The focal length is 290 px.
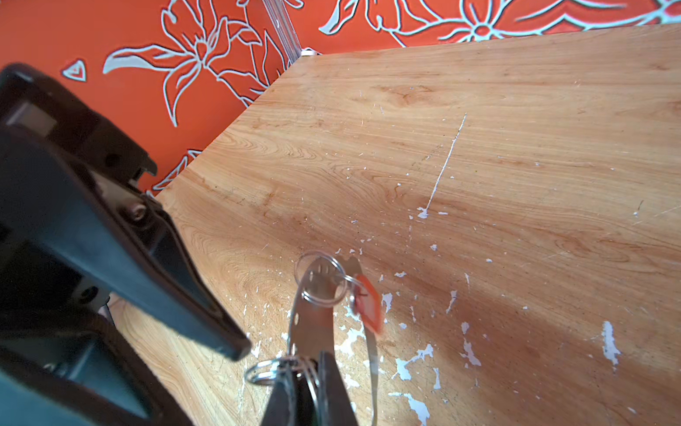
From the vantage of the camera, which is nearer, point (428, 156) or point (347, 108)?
point (428, 156)

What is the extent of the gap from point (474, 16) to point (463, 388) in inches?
22.45

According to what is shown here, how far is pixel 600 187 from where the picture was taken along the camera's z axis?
1.007 ft

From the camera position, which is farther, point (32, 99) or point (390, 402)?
point (390, 402)

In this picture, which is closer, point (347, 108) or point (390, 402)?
point (390, 402)

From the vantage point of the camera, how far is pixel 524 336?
25.1 cm

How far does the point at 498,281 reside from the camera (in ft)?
0.929

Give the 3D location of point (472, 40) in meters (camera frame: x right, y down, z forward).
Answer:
(0.248, -0.307, 0.581)

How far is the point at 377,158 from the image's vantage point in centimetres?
44.3

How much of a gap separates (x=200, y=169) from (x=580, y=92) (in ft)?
2.162

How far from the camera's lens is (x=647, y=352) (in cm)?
22.5

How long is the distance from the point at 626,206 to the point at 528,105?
0.171 meters

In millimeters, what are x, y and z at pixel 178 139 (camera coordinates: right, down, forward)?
(-406, -171, 689)

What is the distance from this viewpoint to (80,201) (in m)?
0.074

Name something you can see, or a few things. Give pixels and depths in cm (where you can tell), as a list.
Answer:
- orange-red tagged key (369, 309)
- paint-flecked wooden tabletop (535, 151): 35.6 cm

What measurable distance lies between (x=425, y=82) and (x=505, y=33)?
0.166m

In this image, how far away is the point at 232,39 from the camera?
0.730 m

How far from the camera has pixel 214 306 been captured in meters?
0.092
